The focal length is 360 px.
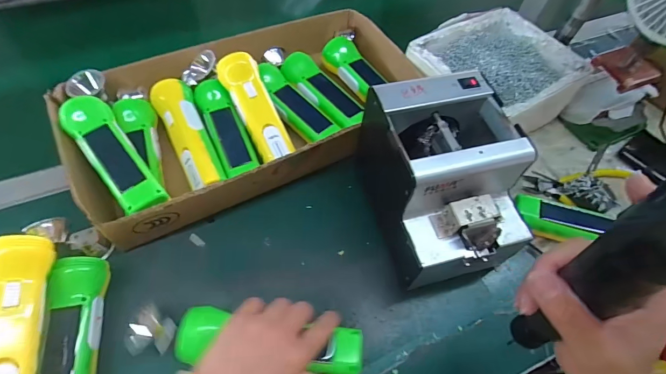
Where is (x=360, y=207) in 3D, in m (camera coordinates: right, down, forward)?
(0.034, 0.026, 0.454)

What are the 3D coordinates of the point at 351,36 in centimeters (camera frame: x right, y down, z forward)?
(2.8, -23.1, 55.9)

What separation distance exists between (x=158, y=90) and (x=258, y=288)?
0.280m

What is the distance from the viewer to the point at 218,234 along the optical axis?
0.427 meters

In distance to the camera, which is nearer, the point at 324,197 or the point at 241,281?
the point at 241,281

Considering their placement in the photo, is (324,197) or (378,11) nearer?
(324,197)

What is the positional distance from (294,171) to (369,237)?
119 mm

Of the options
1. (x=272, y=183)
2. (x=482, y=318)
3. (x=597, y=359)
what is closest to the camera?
(x=597, y=359)

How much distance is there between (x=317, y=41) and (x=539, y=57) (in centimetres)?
32.1

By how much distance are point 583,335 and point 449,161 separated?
164 mm

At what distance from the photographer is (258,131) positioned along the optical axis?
1.473 feet

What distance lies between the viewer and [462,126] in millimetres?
411

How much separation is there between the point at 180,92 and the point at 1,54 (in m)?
0.528

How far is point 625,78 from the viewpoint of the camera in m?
0.477

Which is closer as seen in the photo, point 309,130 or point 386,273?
point 386,273

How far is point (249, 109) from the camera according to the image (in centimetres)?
45.1

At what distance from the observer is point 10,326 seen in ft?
0.970

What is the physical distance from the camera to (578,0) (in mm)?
516

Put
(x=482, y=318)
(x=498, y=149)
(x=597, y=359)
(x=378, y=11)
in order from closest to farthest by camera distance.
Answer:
(x=597, y=359) → (x=498, y=149) → (x=482, y=318) → (x=378, y=11)

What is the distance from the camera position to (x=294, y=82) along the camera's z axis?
1.673ft

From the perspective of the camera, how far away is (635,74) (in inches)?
18.79

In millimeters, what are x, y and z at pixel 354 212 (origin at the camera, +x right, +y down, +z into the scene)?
(26, 31, 451)

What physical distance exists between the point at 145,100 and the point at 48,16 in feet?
1.521
